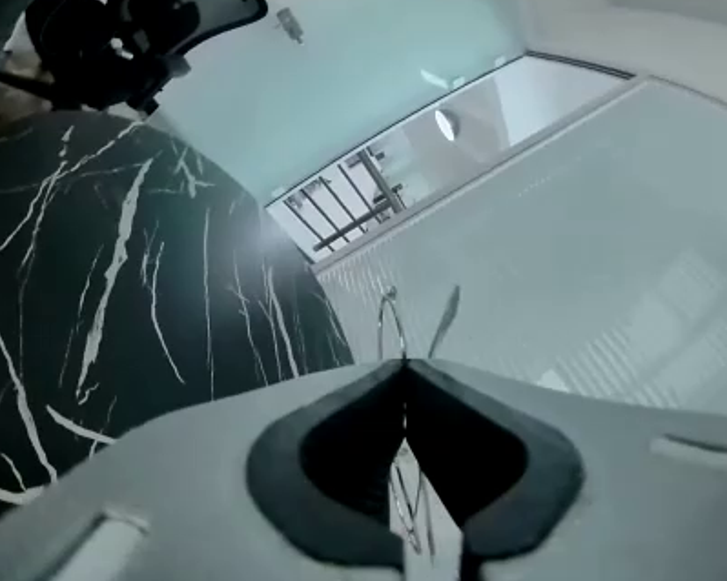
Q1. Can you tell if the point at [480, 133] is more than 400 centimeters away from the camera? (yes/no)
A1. no

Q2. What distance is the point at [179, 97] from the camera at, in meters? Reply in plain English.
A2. The point at [179, 97] lies at roughly 1.197 meters from the camera.

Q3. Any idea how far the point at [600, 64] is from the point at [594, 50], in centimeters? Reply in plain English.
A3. The distance from the point at [600, 64] to the point at [594, 50] is 25.4 centimeters.

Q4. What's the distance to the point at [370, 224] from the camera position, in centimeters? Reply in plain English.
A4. The camera sees the point at [370, 224] at a depth of 256.4 centimeters.

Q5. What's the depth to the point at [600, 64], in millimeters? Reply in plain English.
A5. Looking through the camera, the point at [600, 64] is about 812 millimeters away.

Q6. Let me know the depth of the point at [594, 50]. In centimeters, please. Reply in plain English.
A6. In this image, the depth of the point at [594, 50] is roughly 87.3 centimeters.

